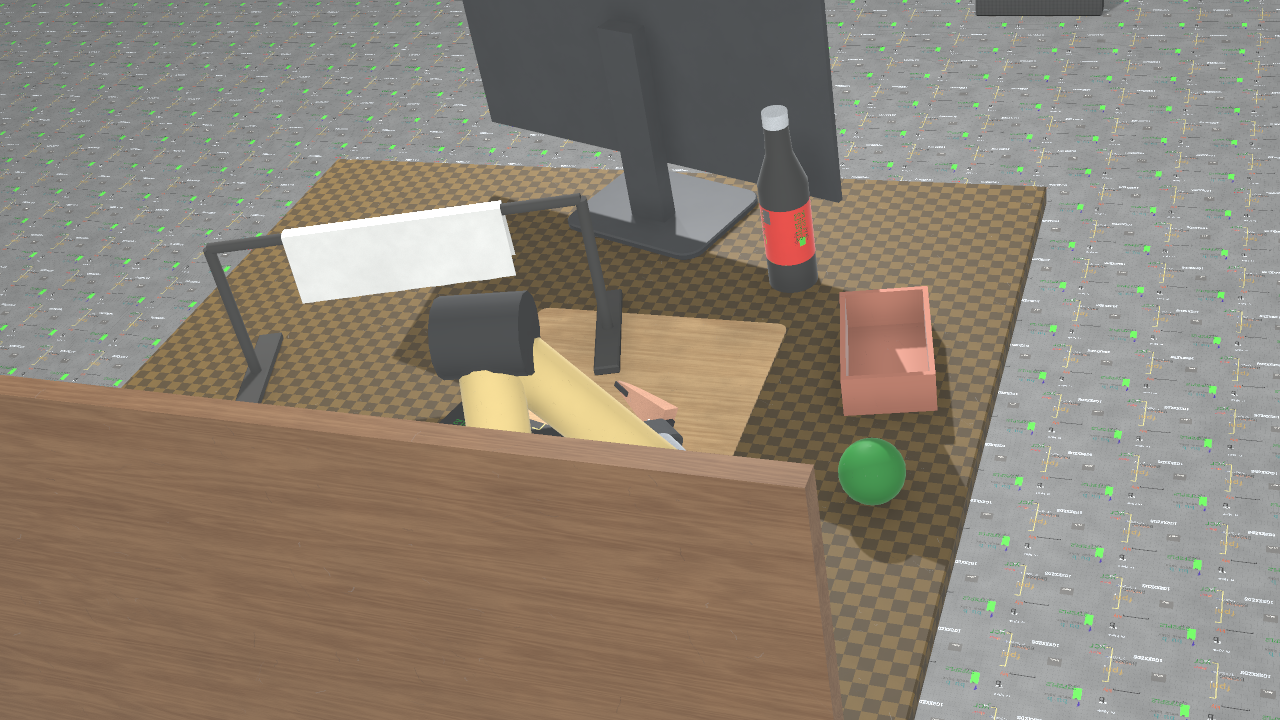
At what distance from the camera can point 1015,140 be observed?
11.971ft

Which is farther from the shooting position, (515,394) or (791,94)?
(791,94)

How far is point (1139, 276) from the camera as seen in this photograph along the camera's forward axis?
3.12 m

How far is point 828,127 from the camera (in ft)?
5.67

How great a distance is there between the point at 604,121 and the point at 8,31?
4186mm

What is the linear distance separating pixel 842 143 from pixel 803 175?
2097mm

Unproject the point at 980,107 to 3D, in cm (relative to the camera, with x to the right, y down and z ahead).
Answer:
(87.3, -64.7, 380.7)

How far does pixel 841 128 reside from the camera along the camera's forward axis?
383.5 centimetres

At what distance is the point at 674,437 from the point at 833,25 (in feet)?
10.17

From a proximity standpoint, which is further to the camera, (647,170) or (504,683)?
(647,170)

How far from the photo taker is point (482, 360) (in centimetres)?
116.4

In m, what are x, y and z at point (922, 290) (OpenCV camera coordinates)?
(0.319, -0.079, 1.680)

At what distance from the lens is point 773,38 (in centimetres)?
170.2

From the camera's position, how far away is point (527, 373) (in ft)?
3.86

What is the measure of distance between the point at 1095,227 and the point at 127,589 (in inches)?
102.79

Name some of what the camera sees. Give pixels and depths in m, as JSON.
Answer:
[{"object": "tray", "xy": [886, 351], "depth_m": 1.674}, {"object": "bottle", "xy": [785, 208], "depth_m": 1.730}]

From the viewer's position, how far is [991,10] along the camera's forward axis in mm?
4203
